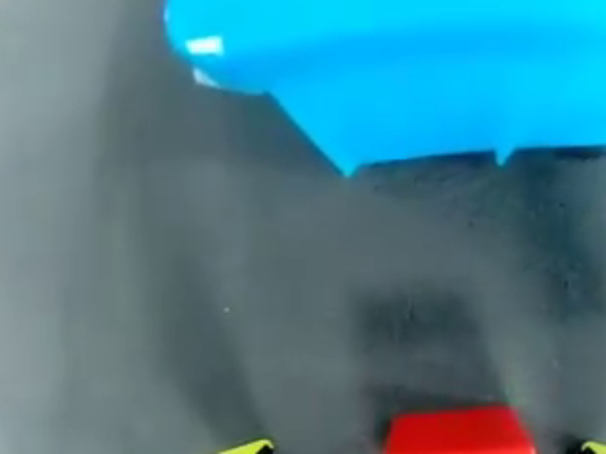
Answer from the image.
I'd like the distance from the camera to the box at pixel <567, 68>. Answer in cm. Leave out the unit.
4.3
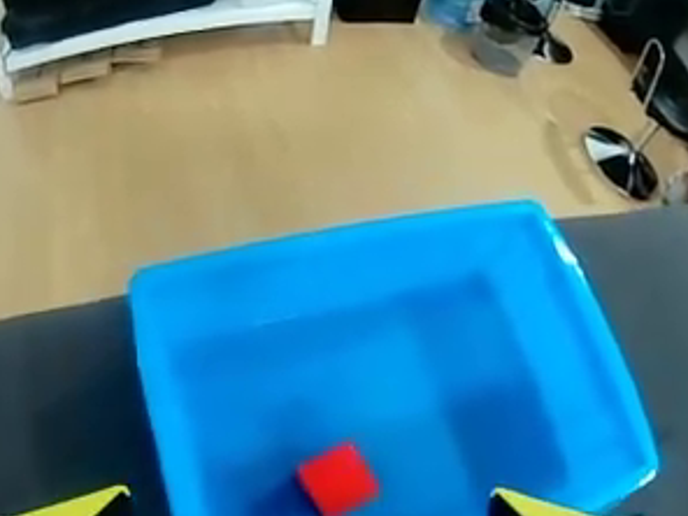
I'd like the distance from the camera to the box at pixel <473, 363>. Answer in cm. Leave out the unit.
28.3
